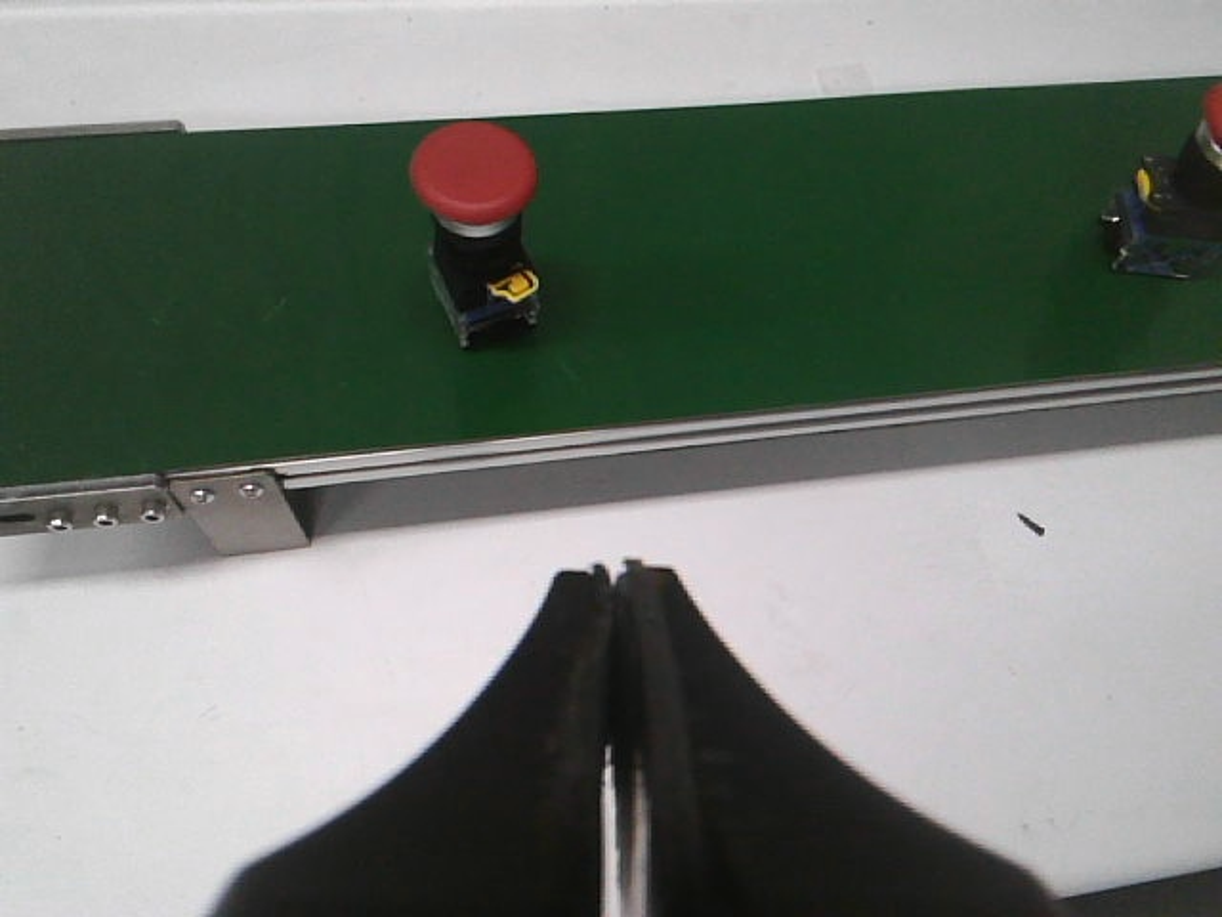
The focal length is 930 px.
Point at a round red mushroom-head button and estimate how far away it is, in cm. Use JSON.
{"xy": [472, 170], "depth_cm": 27.9}
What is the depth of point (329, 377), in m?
0.33
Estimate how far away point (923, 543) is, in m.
0.39
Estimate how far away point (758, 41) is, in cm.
52.1
